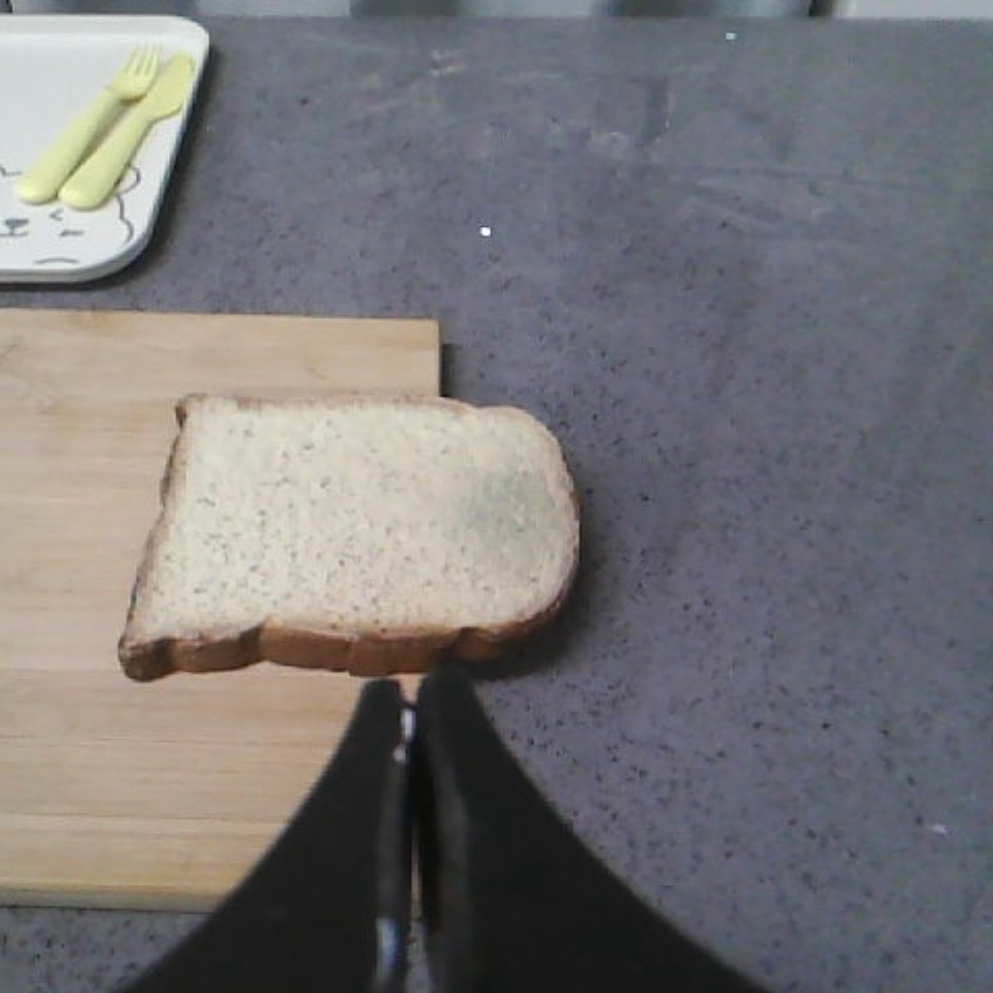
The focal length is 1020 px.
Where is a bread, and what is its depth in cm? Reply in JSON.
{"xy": [367, 536], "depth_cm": 32.3}
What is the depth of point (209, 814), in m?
0.279
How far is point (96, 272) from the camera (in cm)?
45.8
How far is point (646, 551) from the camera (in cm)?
35.9
